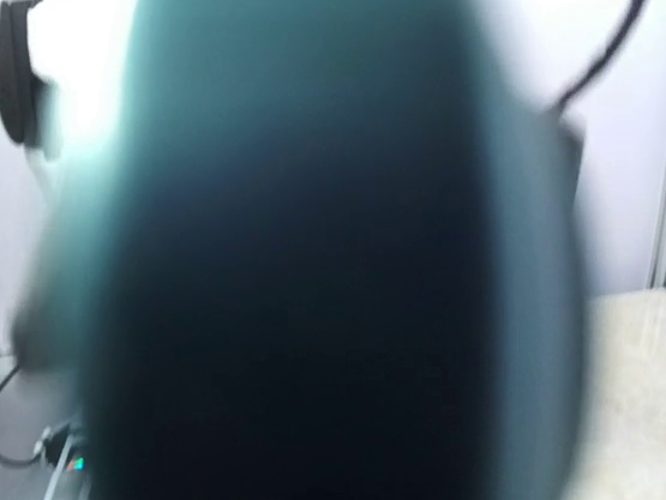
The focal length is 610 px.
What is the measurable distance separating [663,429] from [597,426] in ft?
0.24

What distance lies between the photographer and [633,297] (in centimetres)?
85.1

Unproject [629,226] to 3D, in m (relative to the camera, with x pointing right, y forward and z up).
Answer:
(0.451, 0.879, 0.037)

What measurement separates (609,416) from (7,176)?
2.546 feet

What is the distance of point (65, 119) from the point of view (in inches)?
17.60

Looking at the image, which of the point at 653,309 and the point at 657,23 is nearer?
the point at 657,23

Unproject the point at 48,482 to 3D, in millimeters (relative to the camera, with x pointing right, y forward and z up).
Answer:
(-298, 582, -244)

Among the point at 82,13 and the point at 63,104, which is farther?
the point at 63,104

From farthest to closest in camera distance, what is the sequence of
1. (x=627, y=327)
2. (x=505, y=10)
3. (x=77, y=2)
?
(x=627, y=327) → (x=505, y=10) → (x=77, y=2)

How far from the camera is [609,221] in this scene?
2.855 ft

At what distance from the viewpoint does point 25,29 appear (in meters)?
0.39

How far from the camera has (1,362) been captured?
2.587ft

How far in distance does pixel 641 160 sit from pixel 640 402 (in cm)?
37.4

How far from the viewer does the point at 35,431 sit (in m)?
0.66

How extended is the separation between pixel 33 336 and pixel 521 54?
755 mm

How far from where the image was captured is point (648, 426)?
60.7 centimetres

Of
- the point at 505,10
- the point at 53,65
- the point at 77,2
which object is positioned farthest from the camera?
the point at 505,10

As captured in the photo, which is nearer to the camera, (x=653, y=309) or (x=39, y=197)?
(x=39, y=197)

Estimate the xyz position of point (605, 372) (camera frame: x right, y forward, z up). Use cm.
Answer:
(33.1, 70.1, -14.8)

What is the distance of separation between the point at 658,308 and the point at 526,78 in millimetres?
379

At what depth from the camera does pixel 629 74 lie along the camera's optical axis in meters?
0.78

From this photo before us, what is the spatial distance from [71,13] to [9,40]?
52 millimetres

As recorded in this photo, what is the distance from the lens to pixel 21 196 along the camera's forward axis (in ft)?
2.41
